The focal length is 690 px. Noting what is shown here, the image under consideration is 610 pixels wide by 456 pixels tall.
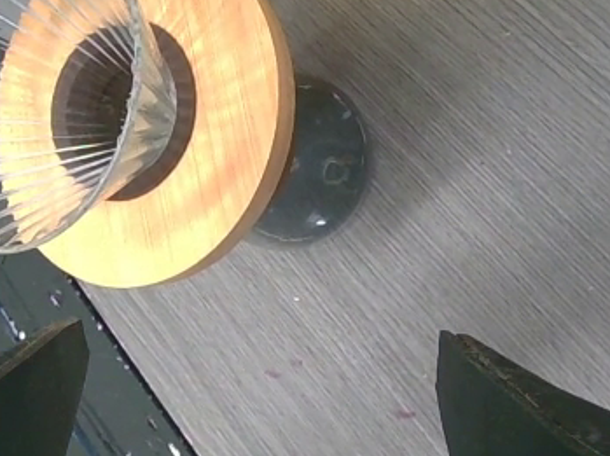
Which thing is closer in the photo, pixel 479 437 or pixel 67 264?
pixel 479 437

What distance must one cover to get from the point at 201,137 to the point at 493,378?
5.18 inches

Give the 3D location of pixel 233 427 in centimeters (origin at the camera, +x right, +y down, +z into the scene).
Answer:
(-4.0, 11.0, 37.0)

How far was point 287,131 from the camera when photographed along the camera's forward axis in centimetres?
21.3

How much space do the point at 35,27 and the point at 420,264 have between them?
0.197 meters

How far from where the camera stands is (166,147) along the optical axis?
0.221 metres

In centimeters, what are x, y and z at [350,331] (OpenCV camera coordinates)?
(2.3, 5.2, 34.4)

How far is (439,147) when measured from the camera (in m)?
0.329

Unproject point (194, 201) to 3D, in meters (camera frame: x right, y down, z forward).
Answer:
(-0.035, -0.008, 0.217)

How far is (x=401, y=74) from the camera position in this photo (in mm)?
337

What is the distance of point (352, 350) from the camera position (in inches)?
13.52

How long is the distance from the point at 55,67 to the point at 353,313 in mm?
183

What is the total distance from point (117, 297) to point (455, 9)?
0.243 metres

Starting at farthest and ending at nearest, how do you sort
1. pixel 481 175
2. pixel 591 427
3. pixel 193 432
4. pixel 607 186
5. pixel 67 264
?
pixel 193 432, pixel 481 175, pixel 607 186, pixel 67 264, pixel 591 427

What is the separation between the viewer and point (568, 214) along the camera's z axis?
11.98 inches

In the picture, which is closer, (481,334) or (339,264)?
(481,334)

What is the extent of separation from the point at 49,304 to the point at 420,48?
0.271 metres

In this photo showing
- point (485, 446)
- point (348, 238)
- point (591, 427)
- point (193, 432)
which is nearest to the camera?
point (591, 427)

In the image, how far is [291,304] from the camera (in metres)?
0.358

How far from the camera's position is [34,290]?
43.2 centimetres

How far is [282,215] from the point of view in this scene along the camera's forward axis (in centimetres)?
35.7

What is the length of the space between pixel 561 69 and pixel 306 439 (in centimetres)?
21.6

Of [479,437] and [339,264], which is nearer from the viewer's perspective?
[479,437]
